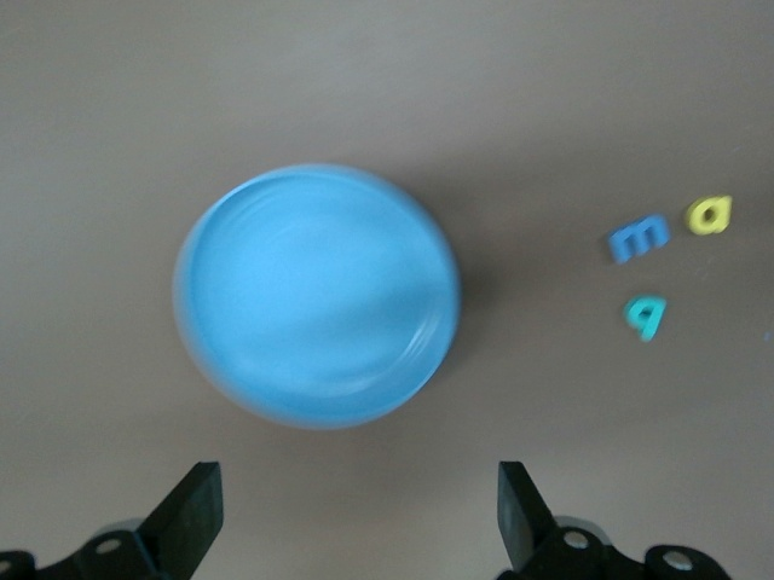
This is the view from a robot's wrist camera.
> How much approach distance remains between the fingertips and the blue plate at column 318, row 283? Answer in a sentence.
The along-axis distance from the fingertips to the blue plate at column 318, row 283 works out to 19.0 centimeters.
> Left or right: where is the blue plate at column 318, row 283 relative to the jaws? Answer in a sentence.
Relative to the end effector, the blue plate at column 318, row 283 falls on the left.
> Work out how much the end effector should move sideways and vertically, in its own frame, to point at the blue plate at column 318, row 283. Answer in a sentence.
To center the blue plate at column 318, row 283 on the tool axis, the gripper moves 4.4 centimeters left and 5.5 centimeters up.
